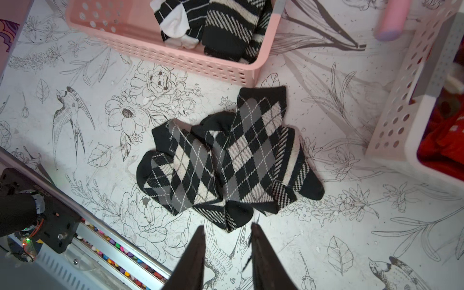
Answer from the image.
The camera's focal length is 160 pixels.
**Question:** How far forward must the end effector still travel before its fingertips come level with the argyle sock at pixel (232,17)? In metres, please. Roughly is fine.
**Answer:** 0.21 m

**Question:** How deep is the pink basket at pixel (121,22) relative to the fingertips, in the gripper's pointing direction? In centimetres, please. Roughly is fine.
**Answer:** 29 cm

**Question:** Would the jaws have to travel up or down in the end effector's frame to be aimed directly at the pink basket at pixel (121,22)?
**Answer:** up

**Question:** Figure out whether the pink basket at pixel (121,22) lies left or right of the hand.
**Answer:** left

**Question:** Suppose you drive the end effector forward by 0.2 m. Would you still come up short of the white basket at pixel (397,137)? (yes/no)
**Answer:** no

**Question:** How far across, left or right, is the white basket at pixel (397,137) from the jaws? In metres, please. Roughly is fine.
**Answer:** right 0.19 m

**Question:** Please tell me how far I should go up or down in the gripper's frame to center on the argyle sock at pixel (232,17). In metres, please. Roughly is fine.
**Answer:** up 0.13 m

